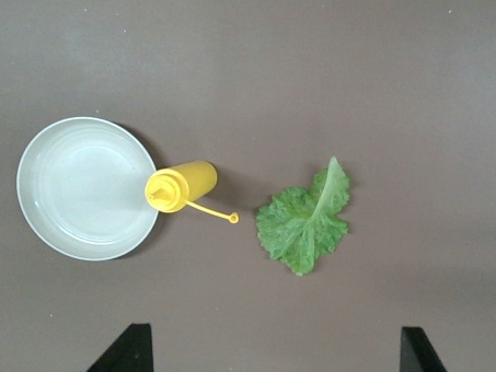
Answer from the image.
Question: What's the planar correction from the current tool axis to the yellow squeeze bottle at (x=172, y=188), in centimeters?
Answer: left by 12.7 / up by 2.1

Question: The yellow squeeze bottle at (x=172, y=188): still ahead of the fingertips after they advance 20 centimetres in the direction they face?
Answer: yes

Question: From the jaws, how far left or right is the leaf at (x=301, y=229), in centimeters?
Answer: right by 0.6

